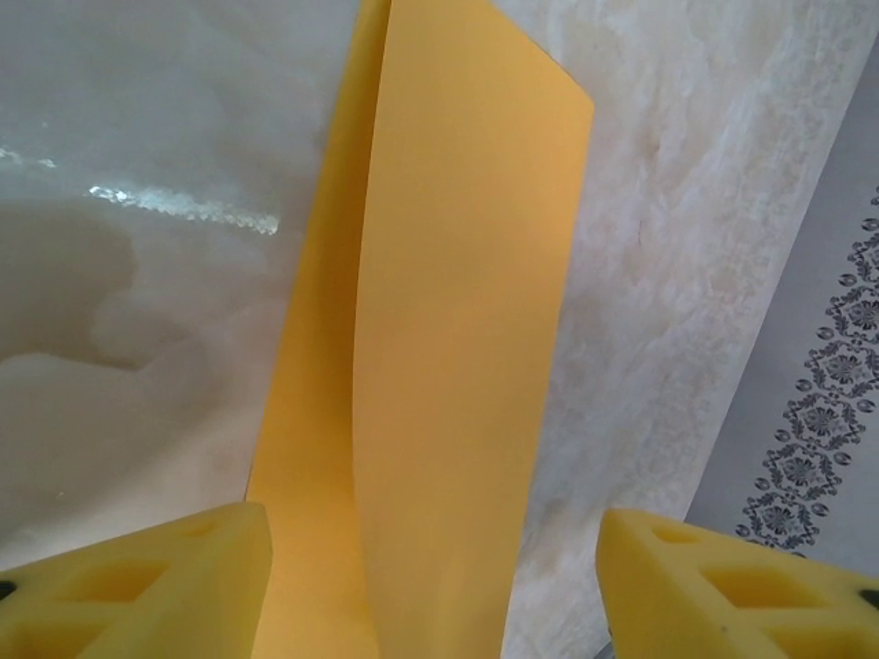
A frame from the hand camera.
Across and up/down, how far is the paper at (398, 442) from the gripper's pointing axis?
Left: 10 millimetres; down: 25 millimetres
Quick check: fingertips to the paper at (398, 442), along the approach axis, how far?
~57 millimetres
